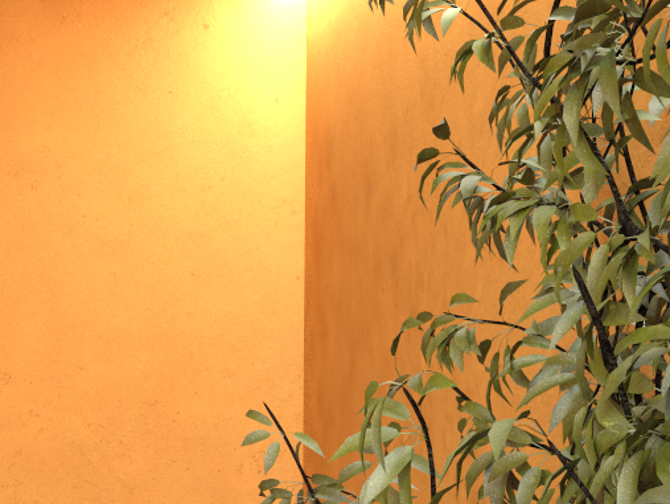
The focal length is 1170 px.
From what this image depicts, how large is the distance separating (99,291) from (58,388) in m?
0.41

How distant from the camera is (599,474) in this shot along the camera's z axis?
1.05m

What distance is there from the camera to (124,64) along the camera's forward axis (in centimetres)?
469

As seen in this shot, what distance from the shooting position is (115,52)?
4680mm

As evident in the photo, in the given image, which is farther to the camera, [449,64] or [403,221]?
[403,221]

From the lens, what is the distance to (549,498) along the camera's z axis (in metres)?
1.39

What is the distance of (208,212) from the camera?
4747 mm

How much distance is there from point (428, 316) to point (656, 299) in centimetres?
45

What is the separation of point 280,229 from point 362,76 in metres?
1.14

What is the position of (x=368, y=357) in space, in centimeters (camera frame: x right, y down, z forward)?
(10, 33, 369)

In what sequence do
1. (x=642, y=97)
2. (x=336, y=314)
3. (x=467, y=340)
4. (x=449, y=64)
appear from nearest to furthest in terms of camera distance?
(x=467, y=340)
(x=642, y=97)
(x=449, y=64)
(x=336, y=314)

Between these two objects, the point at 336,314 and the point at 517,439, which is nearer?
the point at 517,439

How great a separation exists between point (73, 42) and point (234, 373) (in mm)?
1454

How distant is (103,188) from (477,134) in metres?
2.35

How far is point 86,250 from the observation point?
15.3 feet

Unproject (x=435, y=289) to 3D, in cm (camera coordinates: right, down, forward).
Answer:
(26, 9, 297)

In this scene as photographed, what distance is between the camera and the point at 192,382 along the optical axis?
4725mm

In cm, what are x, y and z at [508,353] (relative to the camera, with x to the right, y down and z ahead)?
(25, 15, 170)

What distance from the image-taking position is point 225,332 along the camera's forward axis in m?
4.75

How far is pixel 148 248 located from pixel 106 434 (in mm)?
758

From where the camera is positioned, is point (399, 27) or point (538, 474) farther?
point (399, 27)

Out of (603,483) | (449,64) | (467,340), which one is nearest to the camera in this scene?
(603,483)

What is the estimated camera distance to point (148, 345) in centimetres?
469
